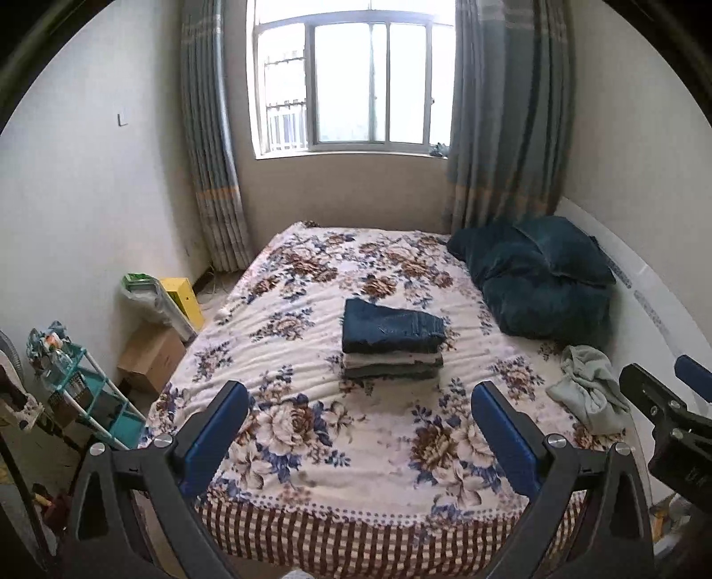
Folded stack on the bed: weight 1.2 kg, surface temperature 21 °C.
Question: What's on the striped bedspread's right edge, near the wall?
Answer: The bedspread is floral rather than striped there, and a dark bundle of bedding and a crumpled grey cloth lie on that side.

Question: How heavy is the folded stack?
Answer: 1.2 kg

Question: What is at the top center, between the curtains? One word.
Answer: Window

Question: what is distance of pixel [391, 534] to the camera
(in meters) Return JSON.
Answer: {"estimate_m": 0.51}

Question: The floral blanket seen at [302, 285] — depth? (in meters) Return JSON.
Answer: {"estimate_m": 1.43}

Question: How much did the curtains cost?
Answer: The photo can't tell me what the curtains cost.

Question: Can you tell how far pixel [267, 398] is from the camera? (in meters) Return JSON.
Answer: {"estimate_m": 0.89}

